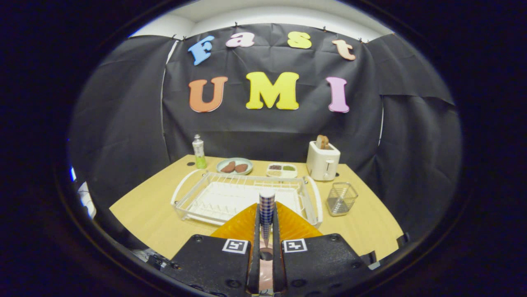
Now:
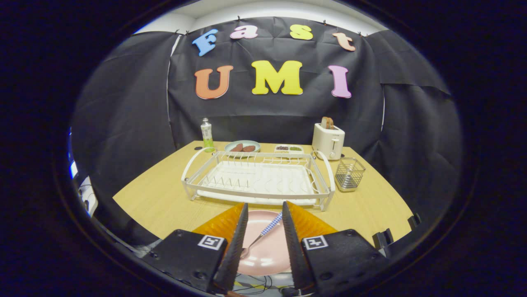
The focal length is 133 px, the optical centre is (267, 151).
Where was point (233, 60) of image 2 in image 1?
[228, 70]
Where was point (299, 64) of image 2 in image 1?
[296, 76]
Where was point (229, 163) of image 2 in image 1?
[219, 185]
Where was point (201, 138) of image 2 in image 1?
[193, 154]
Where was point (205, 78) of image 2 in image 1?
[199, 90]
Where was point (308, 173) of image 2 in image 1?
[299, 198]
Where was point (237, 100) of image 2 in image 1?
[231, 115]
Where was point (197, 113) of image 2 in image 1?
[190, 126]
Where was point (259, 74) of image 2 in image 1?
[254, 86]
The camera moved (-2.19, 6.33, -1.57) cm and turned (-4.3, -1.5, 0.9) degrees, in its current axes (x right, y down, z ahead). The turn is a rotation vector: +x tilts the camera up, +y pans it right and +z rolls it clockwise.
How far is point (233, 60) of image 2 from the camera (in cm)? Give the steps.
Match in image 1: (228, 70)
Lens distortion: too large to triangulate
Depth: about 72.3 cm
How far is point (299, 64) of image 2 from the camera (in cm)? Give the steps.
Match in image 1: (296, 76)
Lens distortion: too large to triangulate
Depth: about 71.9 cm
